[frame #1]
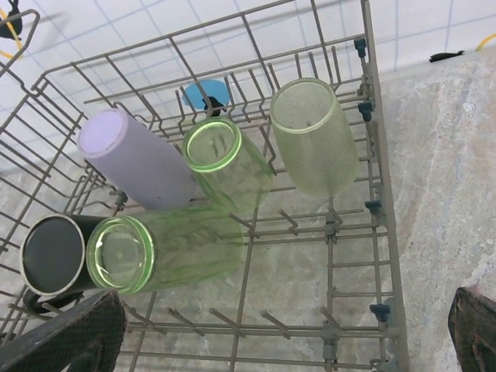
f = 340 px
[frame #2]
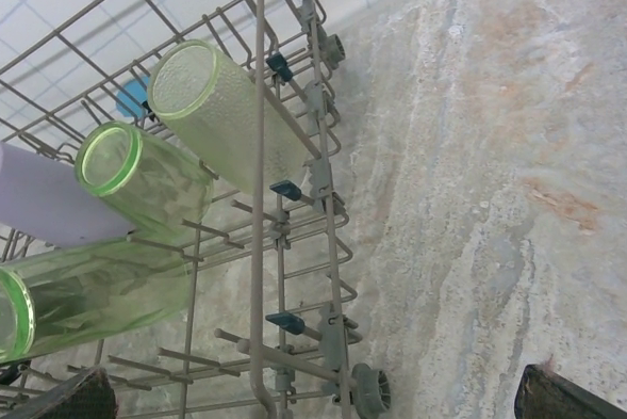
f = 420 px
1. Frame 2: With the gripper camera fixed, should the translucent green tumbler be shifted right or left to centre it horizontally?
right
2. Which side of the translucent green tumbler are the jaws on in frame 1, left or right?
right
